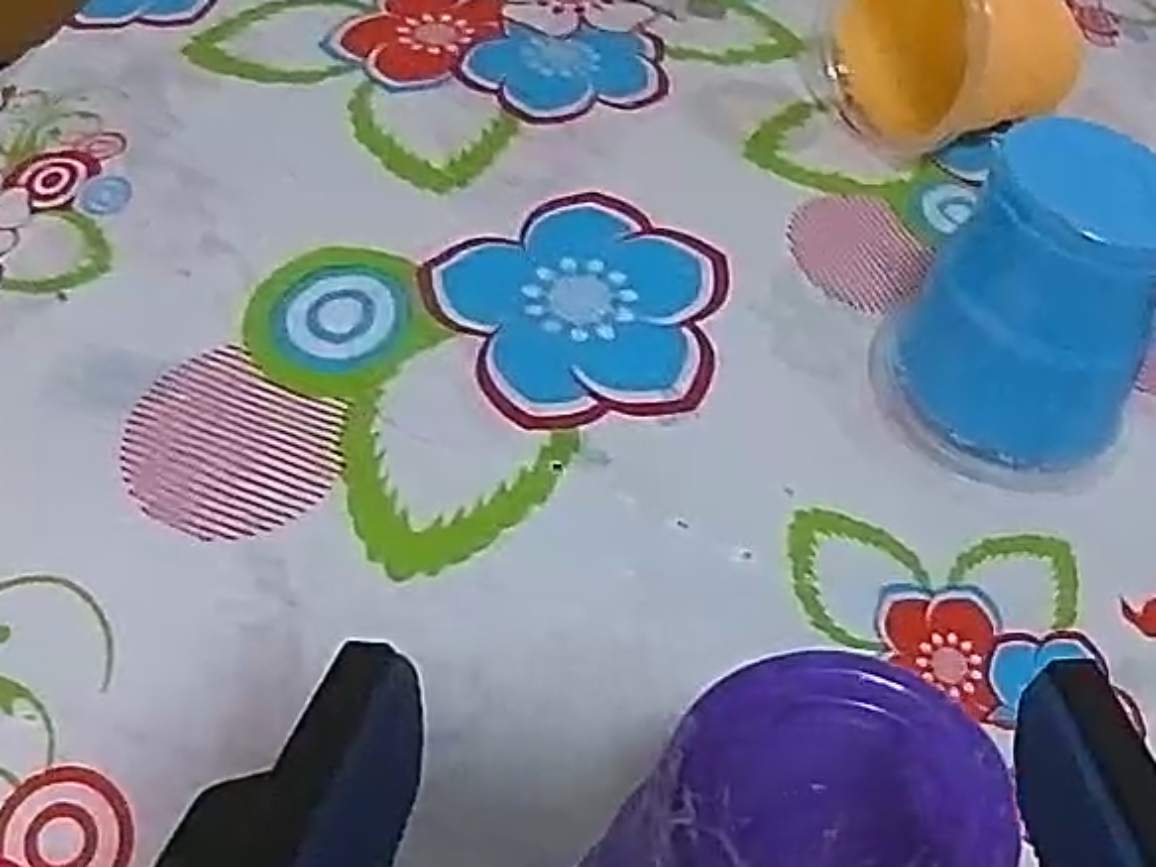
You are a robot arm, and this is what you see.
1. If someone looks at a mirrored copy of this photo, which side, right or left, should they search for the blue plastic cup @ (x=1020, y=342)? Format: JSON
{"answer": "left"}
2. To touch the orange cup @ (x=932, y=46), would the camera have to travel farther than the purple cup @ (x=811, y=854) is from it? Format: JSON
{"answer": "yes"}
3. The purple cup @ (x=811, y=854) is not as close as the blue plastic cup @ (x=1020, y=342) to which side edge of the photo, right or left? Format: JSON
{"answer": "right"}
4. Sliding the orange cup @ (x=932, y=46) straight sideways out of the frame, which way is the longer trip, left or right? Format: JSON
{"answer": "left"}
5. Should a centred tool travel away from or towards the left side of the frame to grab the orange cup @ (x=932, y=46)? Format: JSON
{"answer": "away from"}
